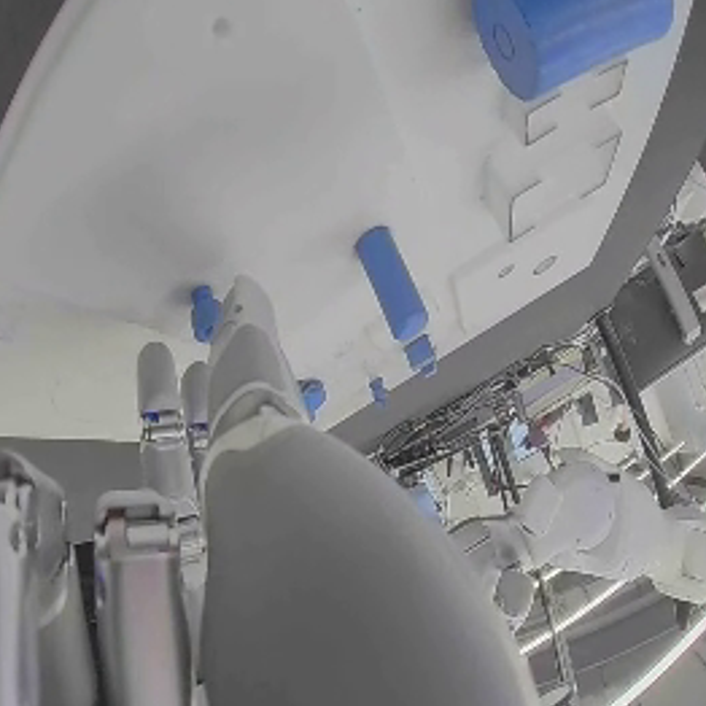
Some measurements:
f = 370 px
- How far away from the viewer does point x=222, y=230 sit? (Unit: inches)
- about 5.2 inches
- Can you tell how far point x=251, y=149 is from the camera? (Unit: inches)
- about 4.5 inches
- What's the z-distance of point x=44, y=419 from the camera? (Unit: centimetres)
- about 14.9 centimetres
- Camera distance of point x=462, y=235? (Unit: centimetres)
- about 21.5 centimetres
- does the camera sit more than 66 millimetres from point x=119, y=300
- yes
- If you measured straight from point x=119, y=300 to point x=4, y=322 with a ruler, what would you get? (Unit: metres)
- about 0.047 metres
